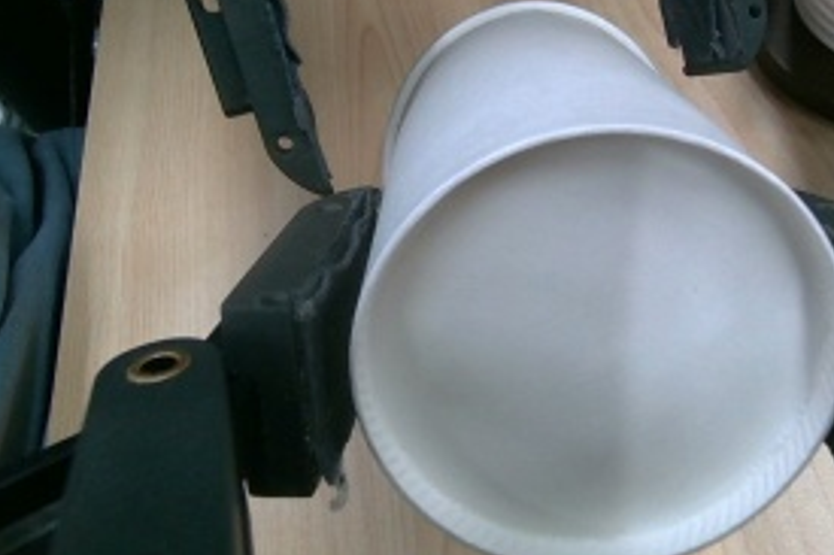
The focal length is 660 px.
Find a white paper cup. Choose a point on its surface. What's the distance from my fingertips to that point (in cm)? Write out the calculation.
Where the fingertips would meet: at (566, 238), depth ≈ 11.2 cm
White paper cup: at (601, 338), depth ≈ 7.1 cm
Ahead = object depth - fingertip depth = 7.1 - 11.2 = -4.1 cm
Right of the fingertips ≈ 0.1 cm
Down from the fingertips ≈ 0.8 cm
Straight-line distance = √(ahead² + right² + down²) = √((-4.1)² + 0.1² + 0.8²) = 4.2 cm
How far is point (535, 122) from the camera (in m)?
0.067
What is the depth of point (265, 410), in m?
0.069
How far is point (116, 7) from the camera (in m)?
0.314
